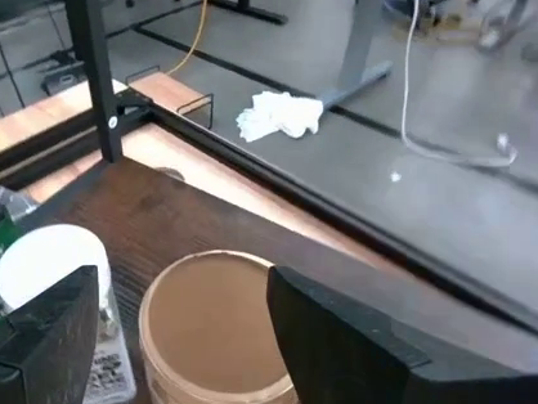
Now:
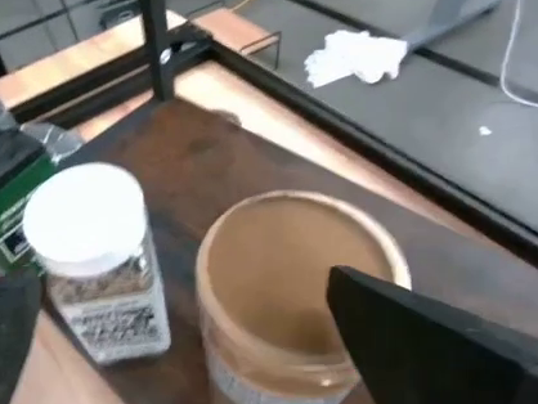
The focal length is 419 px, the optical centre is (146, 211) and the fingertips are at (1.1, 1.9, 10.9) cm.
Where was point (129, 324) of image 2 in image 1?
[97, 375]
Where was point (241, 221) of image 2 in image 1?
[179, 277]
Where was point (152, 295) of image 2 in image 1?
[118, 344]
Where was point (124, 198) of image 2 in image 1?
[89, 254]
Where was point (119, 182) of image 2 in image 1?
[83, 239]
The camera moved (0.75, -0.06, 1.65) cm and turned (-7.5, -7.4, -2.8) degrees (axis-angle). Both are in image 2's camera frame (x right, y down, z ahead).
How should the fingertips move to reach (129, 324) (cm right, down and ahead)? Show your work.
In image 1: (97, 375)
Lens distortion: small
Without the rotation = (97, 375) rotated by (7.5, 7.4, 2.8) degrees = (146, 312)
Shift in x = 146 - 129 = 17 px
Pixels from centre = 146 - 146 = 0 px
Depth = (focal length · move right - pixels from centre · move ahead) / shift = (419 · 0.75 - 0 · 1.65) / 17 = (314.25 - 0) / 17 = 314.25 / 17 = 18.5 cm
Right of the camera = (x - centre x) · depth / focal length = (129 - 146) · 18.5 / 419 = -0.8 cm
Down from the camera = (y - centre y) · depth / focal length = (324 - 211) · 18.5 / 419 = 5.0 cm
From the fingertips = (right, down, depth) - fingertips = (-0.8, 5.0, 18.5) - (1.1, 1.9, 10.9) = (-1.9, 3.1, 7.6) cm
Between the fingers? no
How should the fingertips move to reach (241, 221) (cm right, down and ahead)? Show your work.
In image 1: (179, 277)
Lens distortion: small
Without the rotation = (179, 277) rotated by (7.5, 7.4, 2.8) degrees = (232, 225)
Shift in x = 232 - 241 = -9 px, too small to triangulate
Depth ≈ 13.4 cm
Right of the camera = (x - centre x) · depth / focal length = (241 - 146) · 13.4 / 419 = 3.0 cm
Down from the camera = (y - centre y) · depth / focal length = (221 - 211) · 13.4 / 419 = 0.3 cm
From the fingertips = (right, down, depth) - fingertips = (3.0, 0.3, 13.4) - (1.1, 1.9, 10.9) = (1.9, -1.6, 2.5) cm
Between the fingers? no
